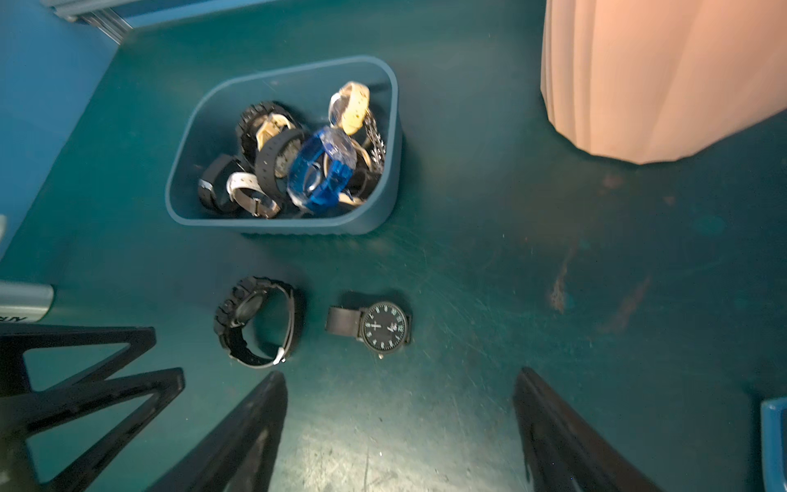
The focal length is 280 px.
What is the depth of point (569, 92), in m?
0.206
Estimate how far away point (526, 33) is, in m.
0.312
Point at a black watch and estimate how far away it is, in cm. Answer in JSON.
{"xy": [378, 323], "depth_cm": 23.7}
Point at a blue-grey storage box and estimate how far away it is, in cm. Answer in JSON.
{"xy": [301, 86], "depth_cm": 30.2}
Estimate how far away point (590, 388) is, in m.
0.201
